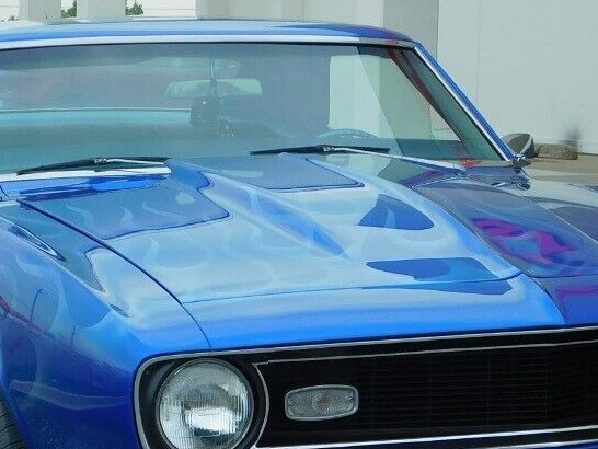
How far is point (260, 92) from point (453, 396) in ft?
5.76

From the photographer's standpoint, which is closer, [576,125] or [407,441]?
[407,441]

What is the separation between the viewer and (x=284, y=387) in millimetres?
2922

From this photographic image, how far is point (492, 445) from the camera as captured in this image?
2997mm

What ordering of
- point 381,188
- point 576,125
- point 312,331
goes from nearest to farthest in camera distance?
1. point 312,331
2. point 381,188
3. point 576,125

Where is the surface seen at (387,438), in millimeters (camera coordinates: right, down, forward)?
(159, 386, 2974)

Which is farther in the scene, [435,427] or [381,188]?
[381,188]

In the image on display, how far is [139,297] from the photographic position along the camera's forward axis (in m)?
2.96

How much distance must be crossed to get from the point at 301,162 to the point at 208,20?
84 centimetres

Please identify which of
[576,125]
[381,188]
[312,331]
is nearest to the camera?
[312,331]

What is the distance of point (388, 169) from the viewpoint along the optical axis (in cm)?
423

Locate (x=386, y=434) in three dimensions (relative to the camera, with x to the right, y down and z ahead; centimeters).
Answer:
(16, 38, 298)

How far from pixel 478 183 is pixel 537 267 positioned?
0.96 meters

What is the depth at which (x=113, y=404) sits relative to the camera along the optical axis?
9.39 feet

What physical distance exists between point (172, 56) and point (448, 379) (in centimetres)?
181

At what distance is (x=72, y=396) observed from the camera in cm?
296

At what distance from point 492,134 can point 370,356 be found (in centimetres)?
193

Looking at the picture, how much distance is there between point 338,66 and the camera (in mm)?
4762

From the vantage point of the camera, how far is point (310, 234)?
336 cm

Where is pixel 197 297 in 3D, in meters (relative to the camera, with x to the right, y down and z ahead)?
(-0.18, 0.13, 2.95)

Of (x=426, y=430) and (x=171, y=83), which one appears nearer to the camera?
(x=426, y=430)

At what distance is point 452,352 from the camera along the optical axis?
2.98 m

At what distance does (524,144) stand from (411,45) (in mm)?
449
